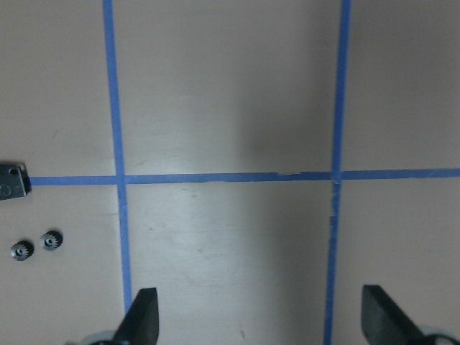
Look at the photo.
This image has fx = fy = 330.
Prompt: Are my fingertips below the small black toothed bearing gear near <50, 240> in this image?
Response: yes

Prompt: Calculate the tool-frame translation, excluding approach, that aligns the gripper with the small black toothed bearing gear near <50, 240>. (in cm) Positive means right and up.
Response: -22.5, -4.6

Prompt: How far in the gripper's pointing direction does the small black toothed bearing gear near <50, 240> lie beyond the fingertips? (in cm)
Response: 22.2

